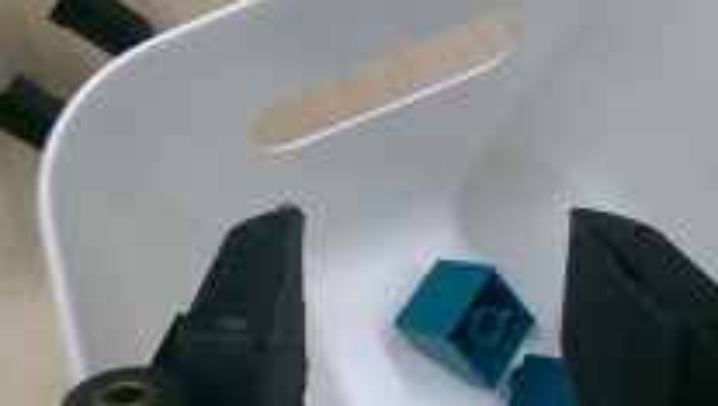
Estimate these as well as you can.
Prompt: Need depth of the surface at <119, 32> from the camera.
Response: The depth is 30.3 cm.

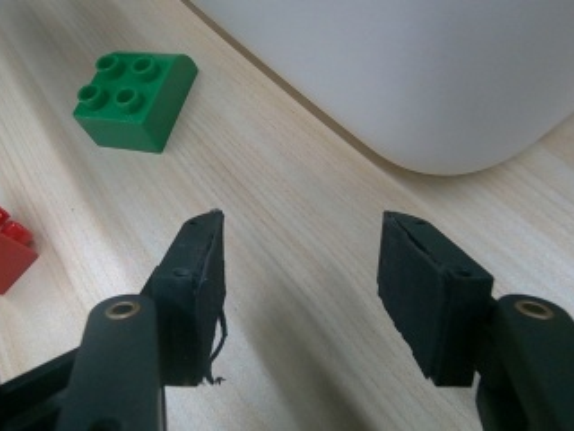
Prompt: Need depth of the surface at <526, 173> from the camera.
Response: The depth is 13.5 cm.

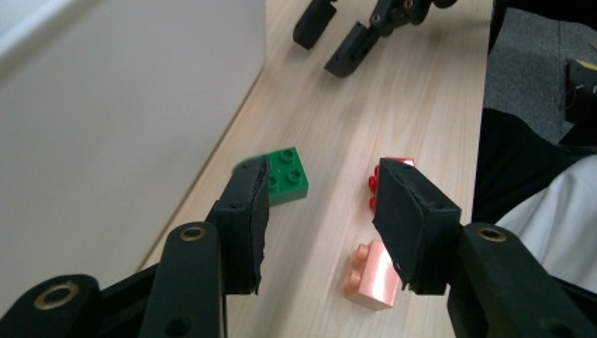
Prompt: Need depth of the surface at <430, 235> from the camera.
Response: The depth is 7.2 cm.

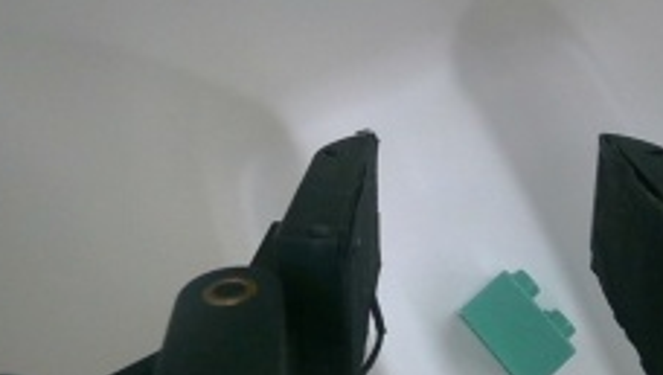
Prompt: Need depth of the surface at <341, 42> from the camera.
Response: The depth is 21.1 cm.

